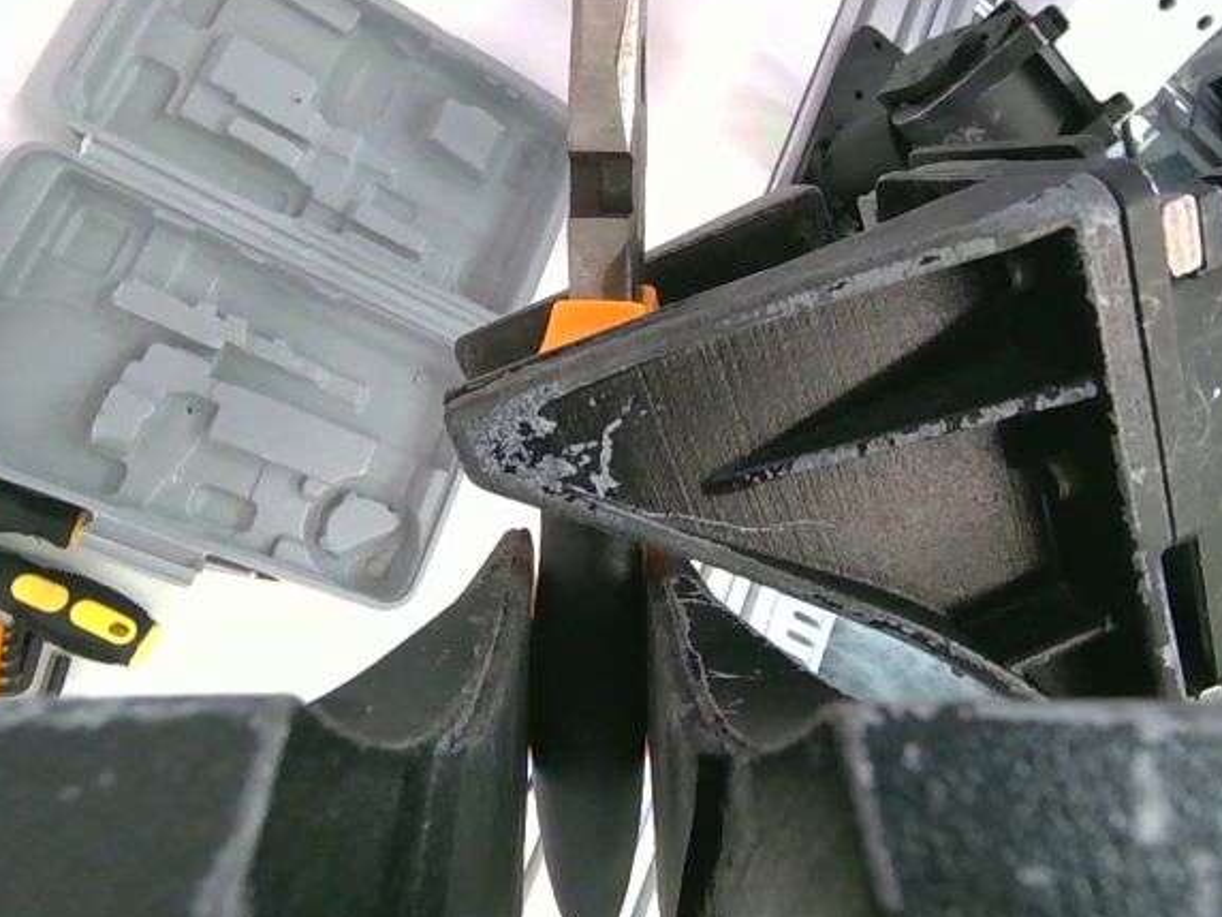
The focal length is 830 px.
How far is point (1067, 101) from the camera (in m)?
0.349
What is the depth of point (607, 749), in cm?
11.4
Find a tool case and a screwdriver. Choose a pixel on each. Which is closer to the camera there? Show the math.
Tool case: at (191, 321), depth ≈ 32.5 cm
Screwdriver: at (86, 618), depth ≈ 29.4 cm
Comparison: 29.4 < 32.5
Closer to the camera: screwdriver
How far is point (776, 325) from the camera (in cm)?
10.8
